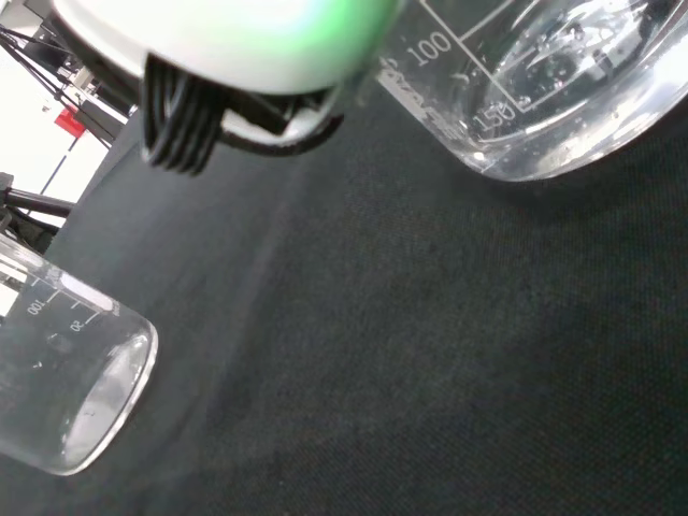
The distance from the camera to the spot at pixel (297, 241) is 0.199 meters.
The spot at pixel (584, 446) has a depth from the camera of 0.088 meters.
Straight-line distance, the spot at pixel (134, 396) to the spot at pixel (306, 170): 0.097 meters.
